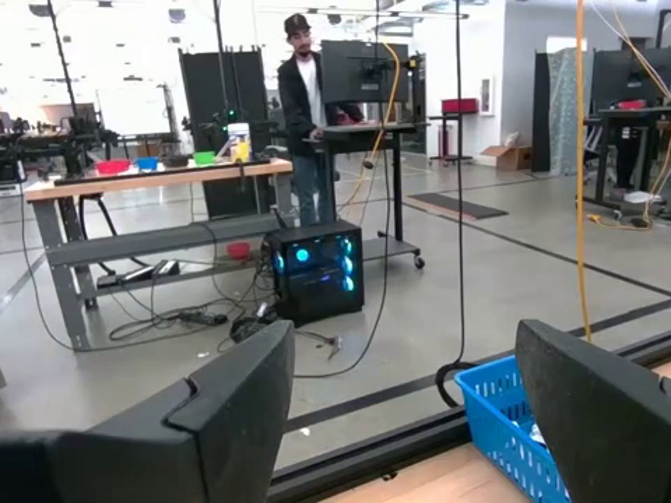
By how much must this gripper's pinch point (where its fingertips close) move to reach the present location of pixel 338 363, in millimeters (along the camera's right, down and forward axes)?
(-2, 397, 1569)

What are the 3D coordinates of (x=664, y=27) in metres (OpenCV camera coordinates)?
(2.417, -1.650, 3.169)

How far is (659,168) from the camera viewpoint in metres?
3.109

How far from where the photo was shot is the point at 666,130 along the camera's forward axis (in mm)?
3011

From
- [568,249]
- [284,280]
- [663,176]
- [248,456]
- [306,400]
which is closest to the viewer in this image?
[248,456]

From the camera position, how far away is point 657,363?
397 millimetres

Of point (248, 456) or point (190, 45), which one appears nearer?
point (248, 456)

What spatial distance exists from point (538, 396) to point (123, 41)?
14.283ft

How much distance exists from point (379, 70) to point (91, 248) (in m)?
1.507

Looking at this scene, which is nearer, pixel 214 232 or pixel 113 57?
pixel 214 232

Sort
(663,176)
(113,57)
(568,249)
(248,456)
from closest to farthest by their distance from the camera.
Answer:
1. (248,456)
2. (568,249)
3. (663,176)
4. (113,57)

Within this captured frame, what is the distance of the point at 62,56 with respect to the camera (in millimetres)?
3623

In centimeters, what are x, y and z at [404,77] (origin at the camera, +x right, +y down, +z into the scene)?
(35.1, -87.9, 227.3)

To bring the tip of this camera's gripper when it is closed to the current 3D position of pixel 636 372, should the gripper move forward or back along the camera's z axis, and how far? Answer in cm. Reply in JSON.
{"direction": "back", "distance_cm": 3.7}

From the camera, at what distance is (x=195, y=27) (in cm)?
373.7

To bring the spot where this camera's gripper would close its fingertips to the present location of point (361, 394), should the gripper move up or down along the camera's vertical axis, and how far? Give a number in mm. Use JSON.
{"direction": "down", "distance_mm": 454}

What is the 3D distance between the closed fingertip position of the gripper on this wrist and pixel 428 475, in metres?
0.235

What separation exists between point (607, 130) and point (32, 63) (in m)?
4.456

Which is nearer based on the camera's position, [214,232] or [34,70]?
[214,232]

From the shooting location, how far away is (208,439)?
0.062 metres

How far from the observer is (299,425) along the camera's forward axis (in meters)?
1.385

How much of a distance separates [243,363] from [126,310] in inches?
94.39

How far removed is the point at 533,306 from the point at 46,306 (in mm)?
2397

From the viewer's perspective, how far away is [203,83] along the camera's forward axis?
9.441 ft

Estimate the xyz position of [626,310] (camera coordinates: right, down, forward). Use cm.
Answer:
(123.7, 25.2, 183.7)

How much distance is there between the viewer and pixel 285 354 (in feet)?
0.314

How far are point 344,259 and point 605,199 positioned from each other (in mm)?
2391
